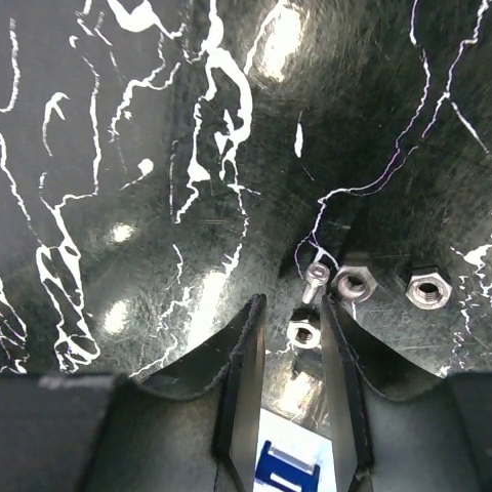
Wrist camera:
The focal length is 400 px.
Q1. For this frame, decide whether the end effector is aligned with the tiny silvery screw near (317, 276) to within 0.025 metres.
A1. Yes.

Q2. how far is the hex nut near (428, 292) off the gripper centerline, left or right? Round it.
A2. The TCP must translate sideways to align with the hex nut near (428, 292), by 5 centimetres right.

